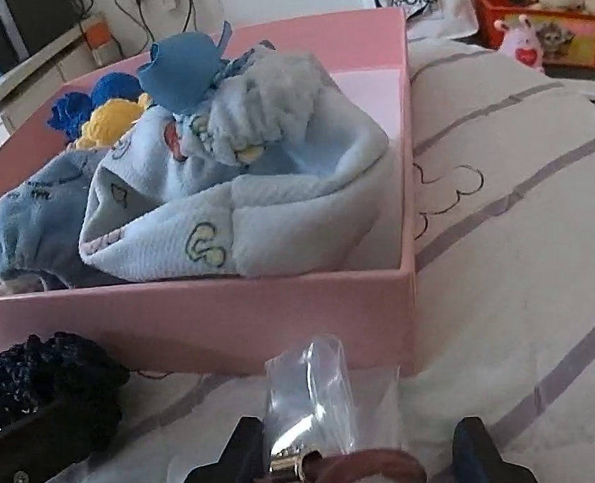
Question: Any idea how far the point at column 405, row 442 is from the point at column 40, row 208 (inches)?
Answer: 5.8

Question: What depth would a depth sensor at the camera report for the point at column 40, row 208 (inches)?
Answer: 5.6

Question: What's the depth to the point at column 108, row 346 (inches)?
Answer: 5.7

